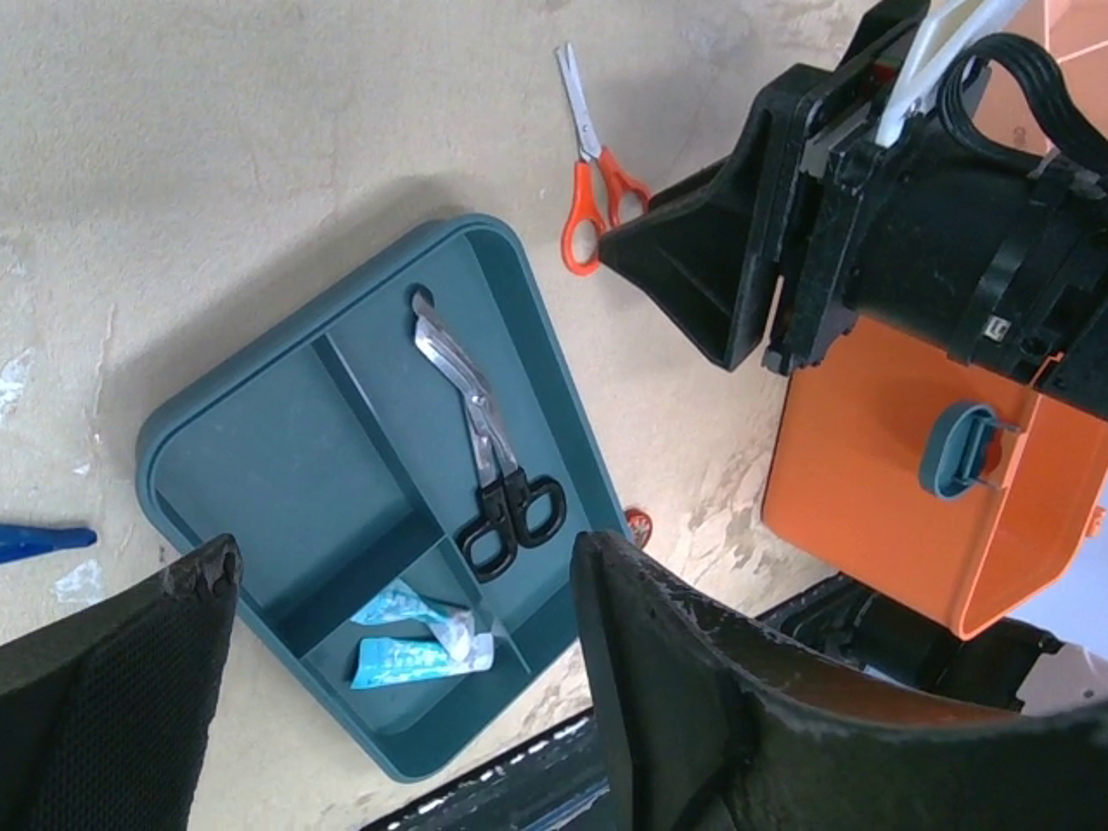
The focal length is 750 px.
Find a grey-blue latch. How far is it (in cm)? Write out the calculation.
Location: (965, 445)
Edge pixels: (943, 499), (984, 403)
Size in pixels = sqrt((984 - 943)^2 + (499 - 403)^2) = 104 px
True size: about 4.9 cm
Distance = focal length * true size / size in pixels = 750 * 4.9 / 104 = 35.3 cm
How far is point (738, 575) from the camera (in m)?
0.490
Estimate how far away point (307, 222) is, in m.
0.252
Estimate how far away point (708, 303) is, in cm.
27.3
